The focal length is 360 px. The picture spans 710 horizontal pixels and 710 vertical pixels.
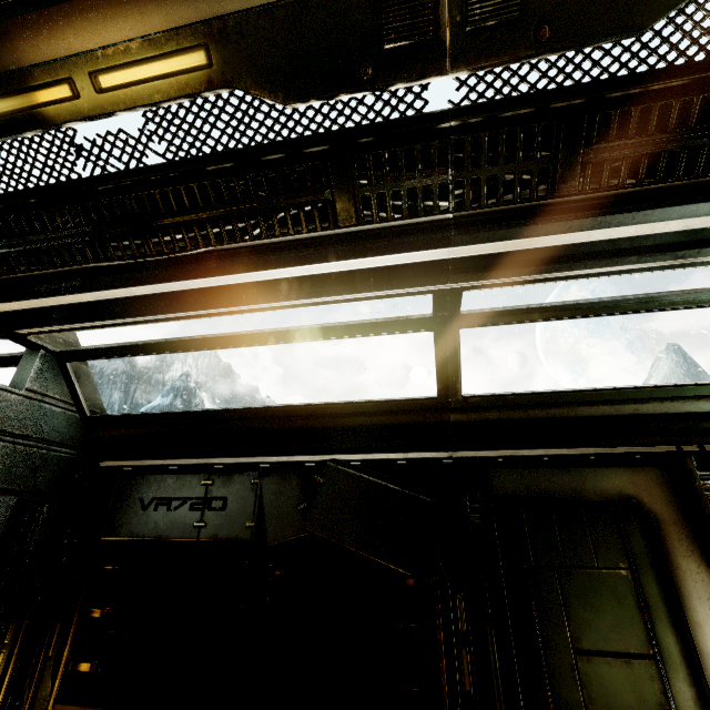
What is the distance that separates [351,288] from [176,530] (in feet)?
9.23

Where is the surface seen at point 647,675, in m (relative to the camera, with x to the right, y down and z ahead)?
(1.94, 2.12, 2.35)

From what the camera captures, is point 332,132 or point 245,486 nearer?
point 332,132

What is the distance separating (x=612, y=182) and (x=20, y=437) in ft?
15.0

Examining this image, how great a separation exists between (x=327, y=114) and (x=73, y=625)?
4.50 m

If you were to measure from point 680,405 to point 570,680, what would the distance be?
83.0 inches

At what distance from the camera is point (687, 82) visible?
152 cm

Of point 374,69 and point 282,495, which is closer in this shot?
point 374,69

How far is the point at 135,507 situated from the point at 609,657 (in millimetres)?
4076

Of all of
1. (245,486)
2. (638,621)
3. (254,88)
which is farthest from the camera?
(245,486)

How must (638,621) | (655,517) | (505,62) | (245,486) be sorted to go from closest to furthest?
(505,62), (638,621), (655,517), (245,486)

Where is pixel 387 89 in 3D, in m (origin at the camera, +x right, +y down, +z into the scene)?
(0.16, -1.27, 1.70)

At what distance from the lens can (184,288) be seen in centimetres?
240

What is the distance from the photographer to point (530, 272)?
2.21 meters

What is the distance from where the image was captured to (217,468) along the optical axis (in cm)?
351

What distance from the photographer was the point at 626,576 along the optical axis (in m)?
2.59

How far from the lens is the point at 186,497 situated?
11.3 feet

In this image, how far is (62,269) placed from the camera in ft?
7.53

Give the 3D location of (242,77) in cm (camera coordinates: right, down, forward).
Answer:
(-54, -134, 171)

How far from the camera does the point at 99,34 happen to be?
5.52ft

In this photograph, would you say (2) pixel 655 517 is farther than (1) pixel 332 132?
Yes

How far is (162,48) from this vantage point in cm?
170

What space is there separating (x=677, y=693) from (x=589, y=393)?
196cm
